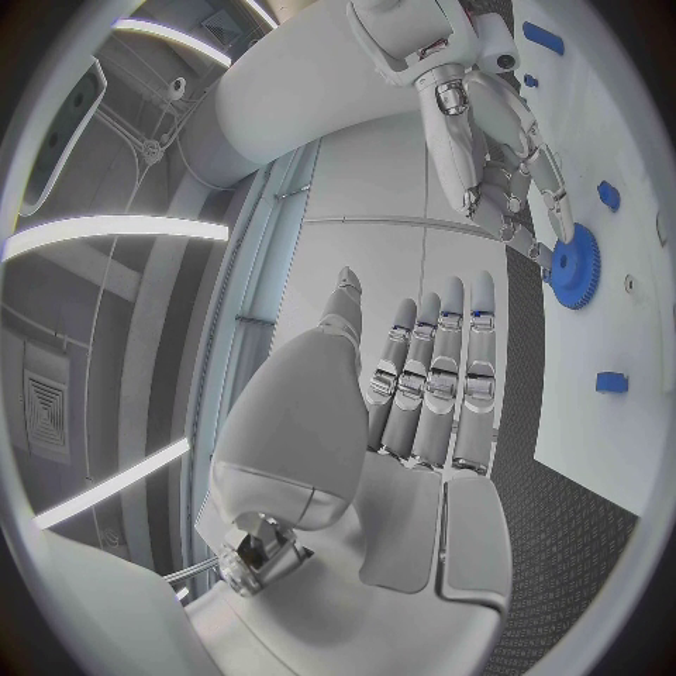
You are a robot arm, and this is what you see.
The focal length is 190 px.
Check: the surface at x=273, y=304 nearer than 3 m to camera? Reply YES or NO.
YES

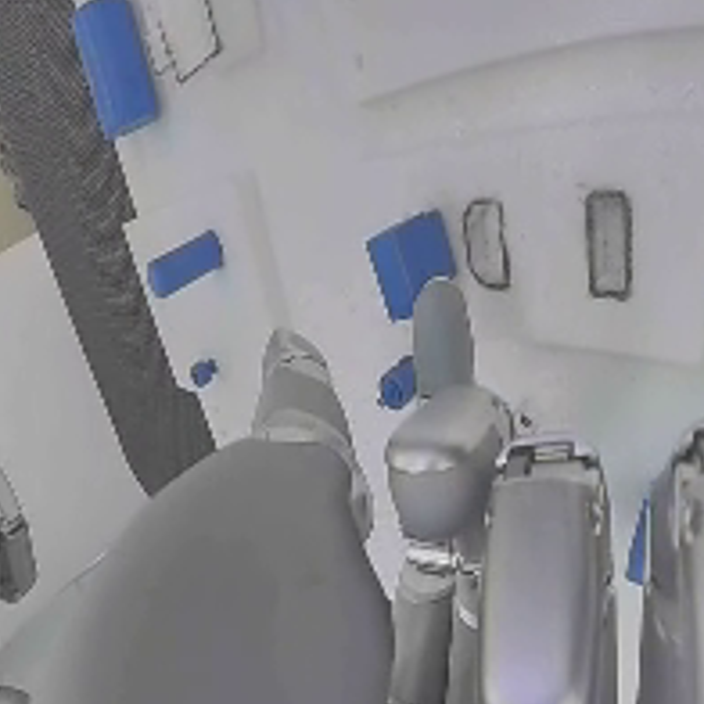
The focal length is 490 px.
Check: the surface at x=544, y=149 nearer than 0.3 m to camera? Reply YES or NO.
YES

